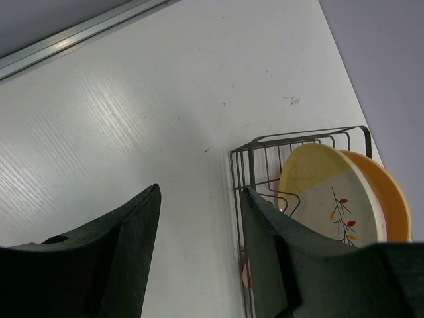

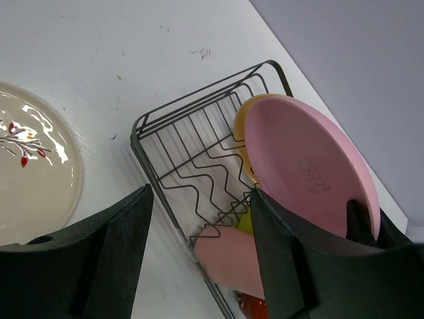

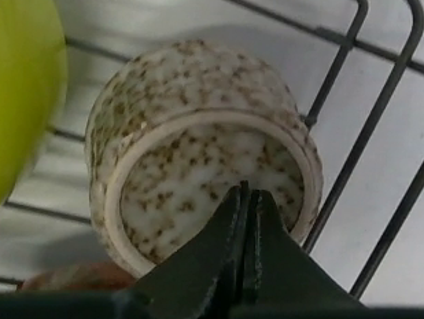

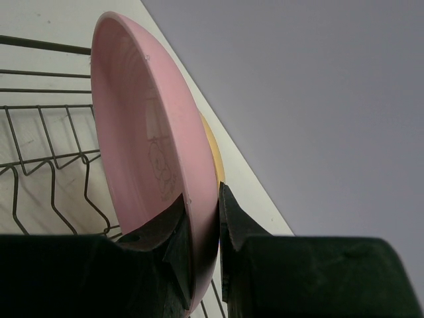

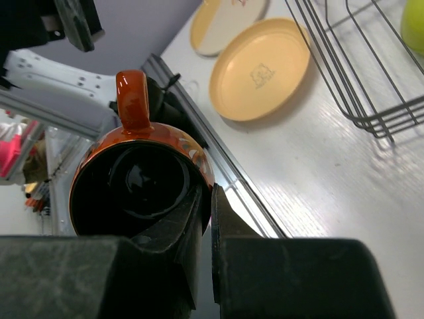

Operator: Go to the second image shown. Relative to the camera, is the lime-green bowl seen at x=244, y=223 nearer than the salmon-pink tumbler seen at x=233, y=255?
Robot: no
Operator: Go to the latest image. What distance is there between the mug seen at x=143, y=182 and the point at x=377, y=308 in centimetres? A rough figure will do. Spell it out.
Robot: fifteen centimetres
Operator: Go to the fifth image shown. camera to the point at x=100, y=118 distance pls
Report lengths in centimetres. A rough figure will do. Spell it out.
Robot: eighty centimetres
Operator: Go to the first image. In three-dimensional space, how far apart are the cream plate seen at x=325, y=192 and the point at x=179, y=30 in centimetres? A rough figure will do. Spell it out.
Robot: thirty-three centimetres
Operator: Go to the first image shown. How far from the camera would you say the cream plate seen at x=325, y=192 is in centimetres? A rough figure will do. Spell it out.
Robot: thirty-six centimetres
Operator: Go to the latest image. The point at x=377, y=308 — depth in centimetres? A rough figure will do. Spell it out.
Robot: three centimetres
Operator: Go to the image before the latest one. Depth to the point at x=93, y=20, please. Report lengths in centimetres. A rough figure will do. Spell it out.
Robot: forty centimetres
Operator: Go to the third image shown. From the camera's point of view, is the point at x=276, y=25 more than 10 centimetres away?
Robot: yes
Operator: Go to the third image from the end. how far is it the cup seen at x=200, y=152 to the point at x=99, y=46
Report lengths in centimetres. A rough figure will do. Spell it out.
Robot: seven centimetres
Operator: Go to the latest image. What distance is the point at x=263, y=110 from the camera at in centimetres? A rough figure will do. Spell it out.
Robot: forty-three centimetres
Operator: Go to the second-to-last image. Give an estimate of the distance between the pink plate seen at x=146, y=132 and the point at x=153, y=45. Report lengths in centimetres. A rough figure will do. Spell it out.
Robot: nine centimetres
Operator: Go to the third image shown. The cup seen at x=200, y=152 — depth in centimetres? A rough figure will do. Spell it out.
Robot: fourteen centimetres
